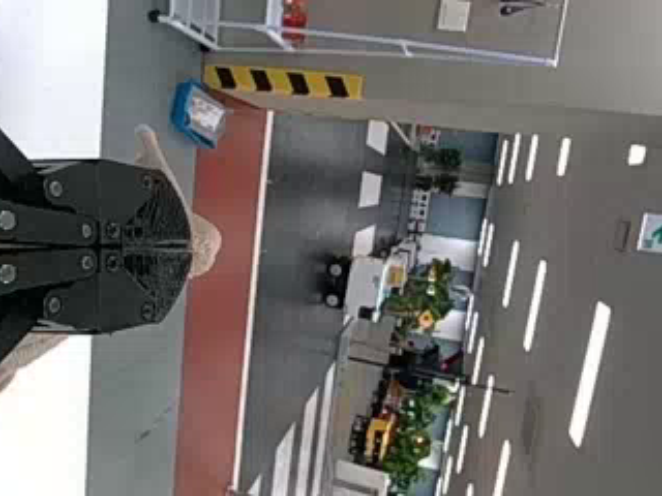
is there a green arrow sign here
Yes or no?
Yes.
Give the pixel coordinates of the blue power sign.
I can't tell, because I don't see any blue power sign.
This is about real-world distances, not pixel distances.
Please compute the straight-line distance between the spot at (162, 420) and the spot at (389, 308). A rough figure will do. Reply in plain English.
In the real scene, the spot at (162, 420) and the spot at (389, 308) are separated by 6.9 metres, point to point.
